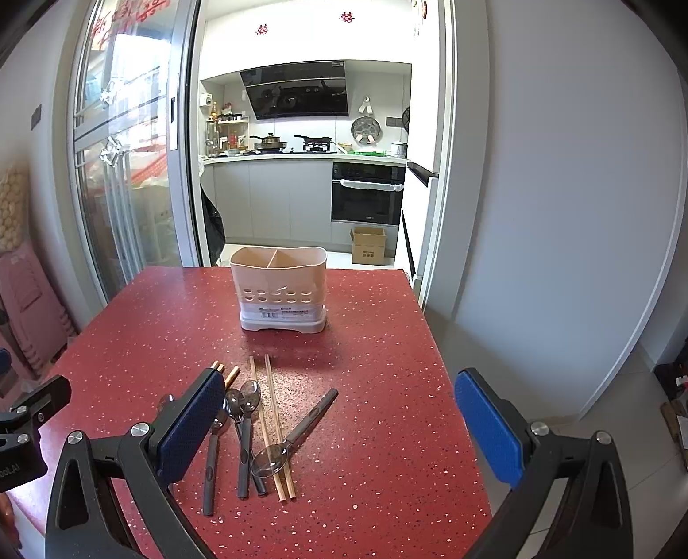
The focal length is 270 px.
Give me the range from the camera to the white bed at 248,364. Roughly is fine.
I can't spot any white bed.
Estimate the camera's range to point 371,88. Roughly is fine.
197 cm.
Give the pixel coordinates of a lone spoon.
297,432
